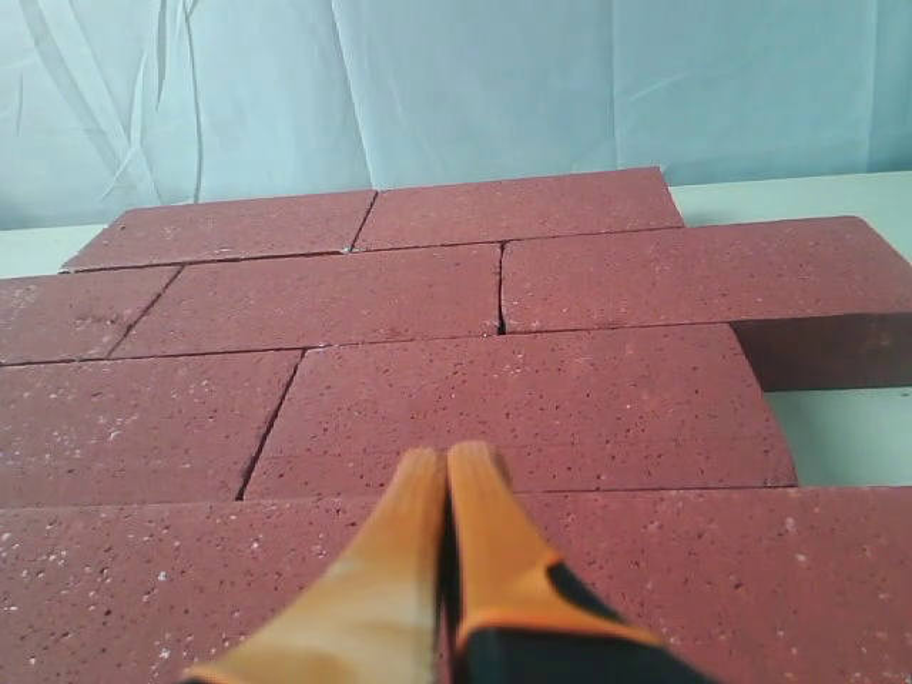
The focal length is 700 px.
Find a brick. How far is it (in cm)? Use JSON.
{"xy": [613, 200], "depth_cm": 52.9}
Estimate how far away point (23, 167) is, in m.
0.787
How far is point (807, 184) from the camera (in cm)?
62.2
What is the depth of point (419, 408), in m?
0.347
